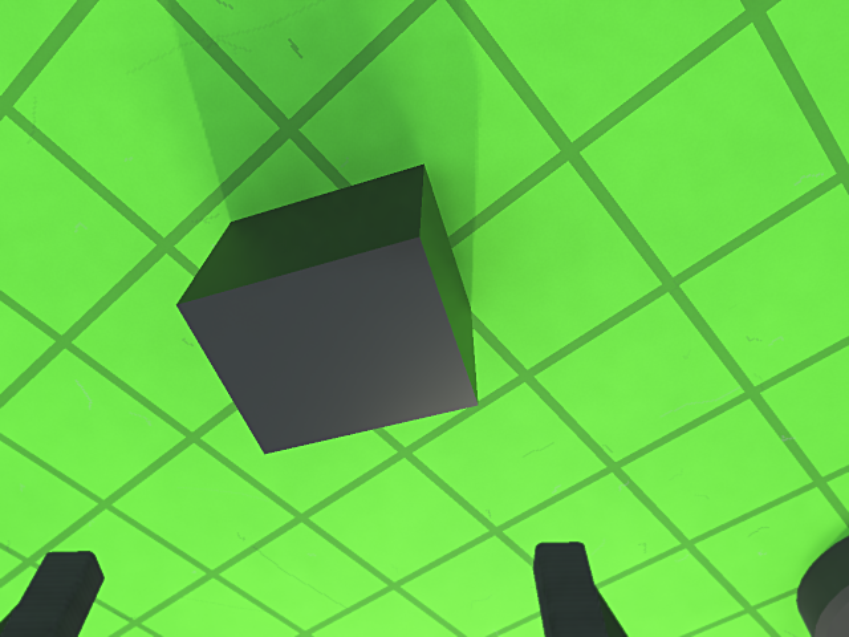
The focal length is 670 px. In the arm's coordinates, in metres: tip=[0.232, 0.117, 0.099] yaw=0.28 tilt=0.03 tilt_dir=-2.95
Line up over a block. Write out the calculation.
Block: pixel (337, 313)
Spot straight below the gripper: (354, 365)
Gap right in the image: about -0.003 m
Gap up in the image: about 0.015 m
Image right, in the arm's axes = (cos(yaw), sin(yaw)) = (cos(0.28), sin(0.28)) = (0.961, 0.276)
Image up, in the arm's axes = (-sin(yaw), cos(yaw)) = (-0.276, 0.961)
Move = gap right * image right + gap up * image up = -0.003 * (0.961, 0.276) + 0.015 * (-0.276, 0.961) = (-0.007, 0.014) m
New position = tip + move = (0.232, 0.117) + (-0.007, 0.014) = (0.225, 0.131) m
Distance to move = sqrt((-0.007)^2 + 0.014^2) = 0.016 m
Lined up already (within 0.02 m)? 0.016 < 0.02, so yes
